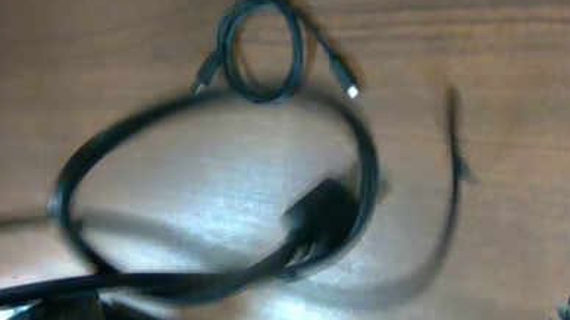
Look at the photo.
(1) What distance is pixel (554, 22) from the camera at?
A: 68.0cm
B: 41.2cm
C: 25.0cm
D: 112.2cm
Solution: C: 25.0cm
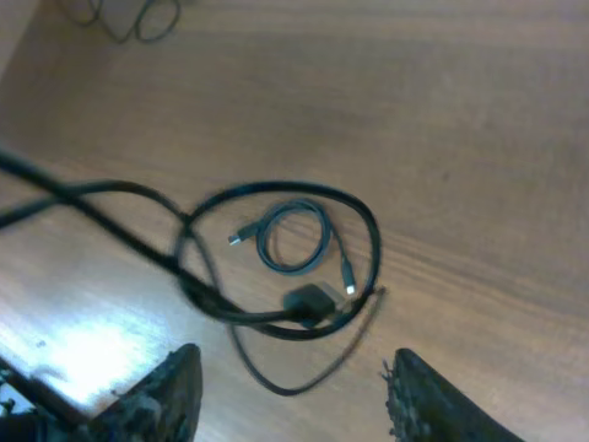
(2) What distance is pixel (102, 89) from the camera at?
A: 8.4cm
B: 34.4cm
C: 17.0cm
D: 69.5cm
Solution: D: 69.5cm
